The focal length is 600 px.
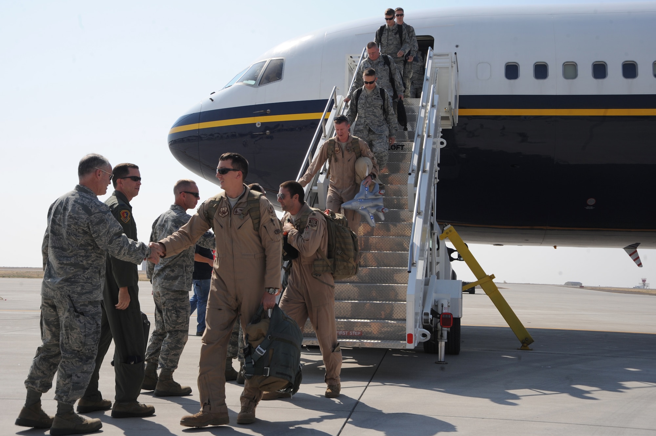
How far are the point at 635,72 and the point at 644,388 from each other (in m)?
5.90

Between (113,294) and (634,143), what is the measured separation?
845 cm

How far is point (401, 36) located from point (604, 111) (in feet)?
11.4

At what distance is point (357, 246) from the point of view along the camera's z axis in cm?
518

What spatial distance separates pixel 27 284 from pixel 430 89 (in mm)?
23514

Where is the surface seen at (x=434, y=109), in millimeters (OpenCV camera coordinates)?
(1456, -1487, 8211)

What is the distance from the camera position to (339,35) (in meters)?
10.8

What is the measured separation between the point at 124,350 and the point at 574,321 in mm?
12462

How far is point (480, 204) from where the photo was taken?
405 inches

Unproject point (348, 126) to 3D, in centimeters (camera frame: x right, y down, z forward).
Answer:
(23, -104, 681)

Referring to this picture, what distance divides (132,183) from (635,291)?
64005 millimetres

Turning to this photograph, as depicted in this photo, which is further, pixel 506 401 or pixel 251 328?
pixel 506 401

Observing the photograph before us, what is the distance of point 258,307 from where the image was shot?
424 centimetres

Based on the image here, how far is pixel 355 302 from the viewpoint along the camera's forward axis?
21.0 feet

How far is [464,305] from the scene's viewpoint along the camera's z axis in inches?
806

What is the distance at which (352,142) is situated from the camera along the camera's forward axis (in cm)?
687

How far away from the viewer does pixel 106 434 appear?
3930mm

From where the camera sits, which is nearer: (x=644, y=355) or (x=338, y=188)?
(x=338, y=188)

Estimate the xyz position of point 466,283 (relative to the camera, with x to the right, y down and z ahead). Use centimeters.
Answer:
(233, 110, 1011)

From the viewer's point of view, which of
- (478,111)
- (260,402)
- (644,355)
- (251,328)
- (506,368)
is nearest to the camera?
(251,328)

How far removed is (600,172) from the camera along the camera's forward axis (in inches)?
385

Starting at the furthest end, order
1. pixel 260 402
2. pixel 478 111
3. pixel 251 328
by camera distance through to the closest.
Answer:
pixel 478 111 > pixel 260 402 > pixel 251 328

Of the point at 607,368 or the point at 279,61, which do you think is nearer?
the point at 607,368
